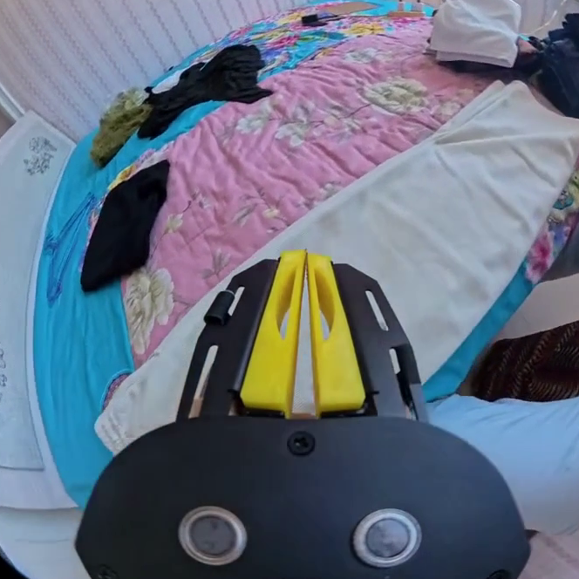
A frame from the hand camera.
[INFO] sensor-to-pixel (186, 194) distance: 19.1in
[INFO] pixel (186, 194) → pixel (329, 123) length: 13.7in
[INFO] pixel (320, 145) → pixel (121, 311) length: 20.9in
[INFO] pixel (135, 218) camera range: 18.2in
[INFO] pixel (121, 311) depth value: 17.8in
